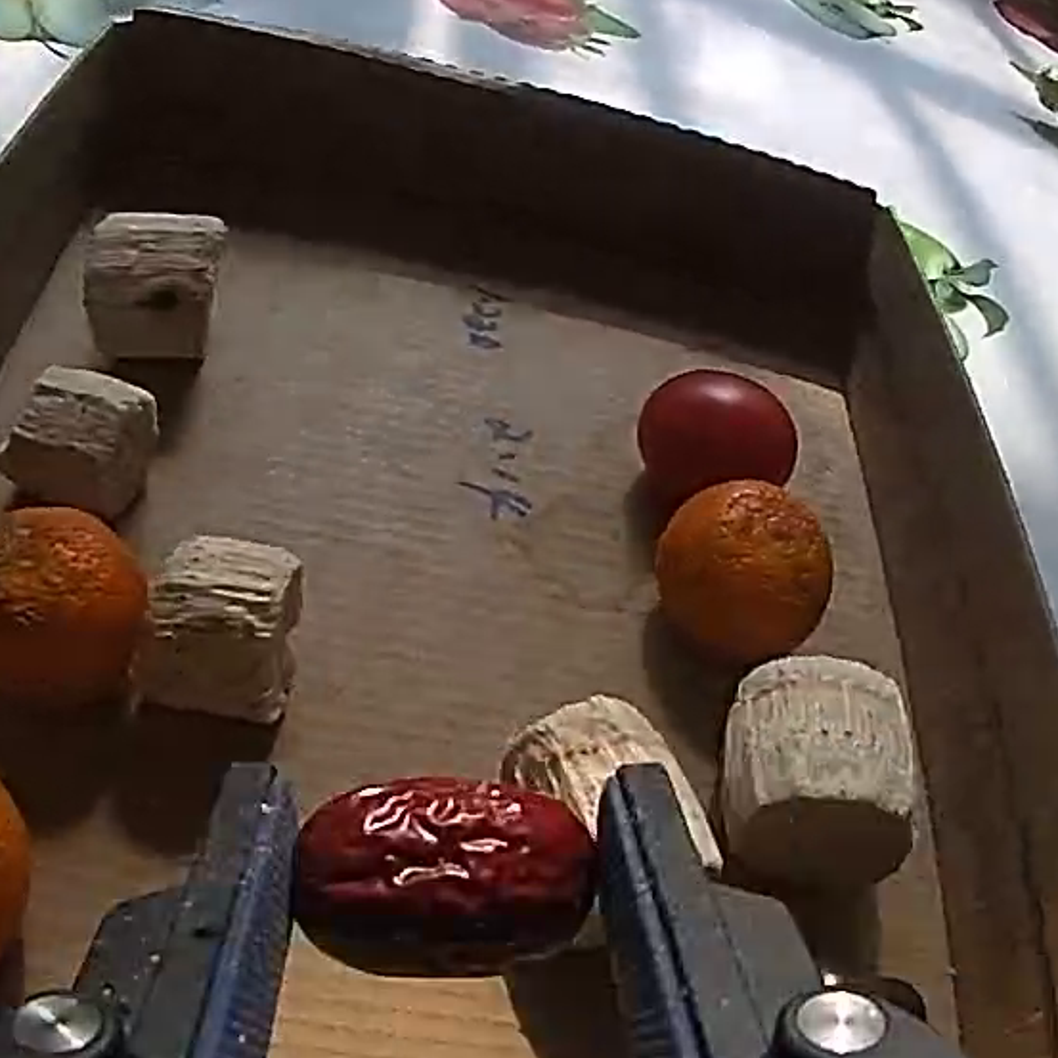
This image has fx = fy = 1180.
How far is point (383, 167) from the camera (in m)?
0.28
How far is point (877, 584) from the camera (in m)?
0.24
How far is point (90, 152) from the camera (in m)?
0.26
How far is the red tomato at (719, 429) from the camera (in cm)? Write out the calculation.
True size ≈ 3.1 cm
Opposite edges: (640, 446), (788, 416)
Size in pixels = sqrt((788 - 640)^2 + (446 - 416)^2) = 151 px
Depth = focal length * true size / size in pixels = 1180 * 3.1 / 151 = 24.2 cm
